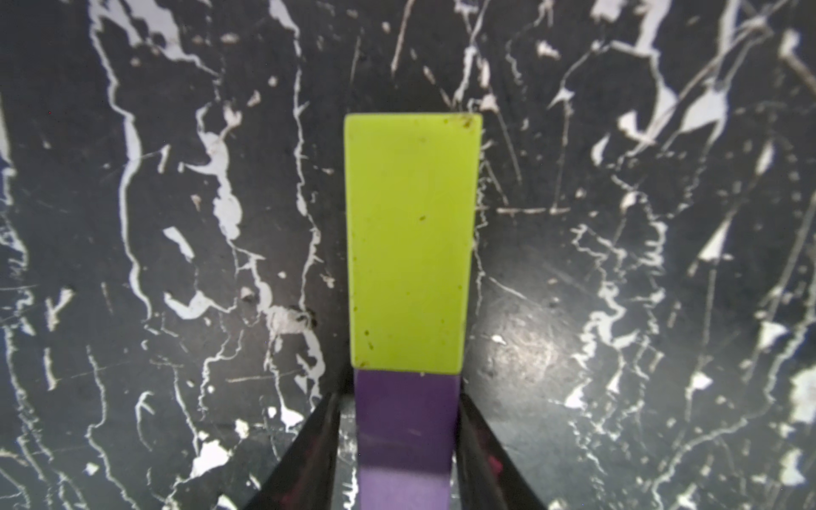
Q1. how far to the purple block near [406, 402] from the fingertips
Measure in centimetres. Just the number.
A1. 1.9

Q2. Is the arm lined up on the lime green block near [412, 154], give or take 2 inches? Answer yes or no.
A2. no

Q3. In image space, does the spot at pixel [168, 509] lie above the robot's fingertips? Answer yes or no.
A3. no

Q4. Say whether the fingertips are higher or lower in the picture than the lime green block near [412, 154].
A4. lower

